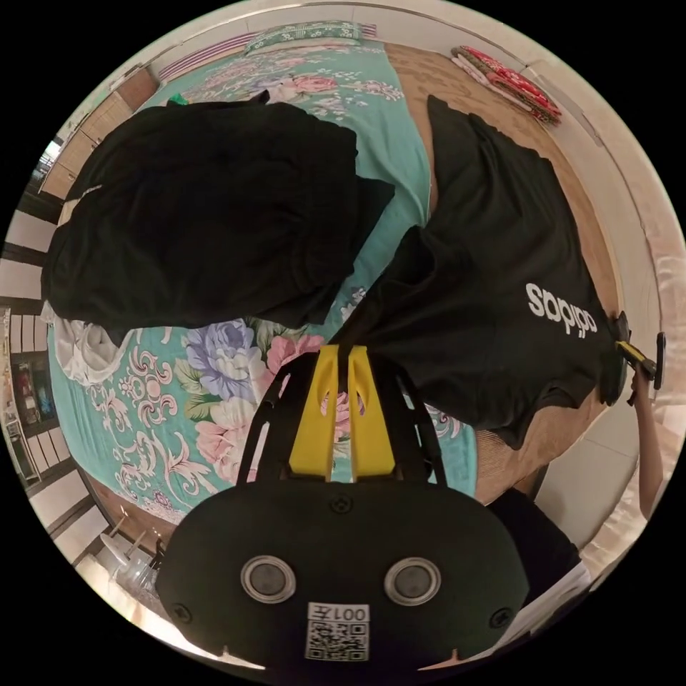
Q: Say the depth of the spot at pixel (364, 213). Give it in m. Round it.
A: 0.22 m.
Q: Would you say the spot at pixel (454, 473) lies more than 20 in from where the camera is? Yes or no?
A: No.
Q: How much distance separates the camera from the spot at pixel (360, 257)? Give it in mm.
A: 255 mm.
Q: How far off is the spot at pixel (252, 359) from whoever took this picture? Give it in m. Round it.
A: 0.24 m.
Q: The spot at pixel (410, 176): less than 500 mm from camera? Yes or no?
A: Yes.
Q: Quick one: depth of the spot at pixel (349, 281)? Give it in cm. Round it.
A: 25 cm.
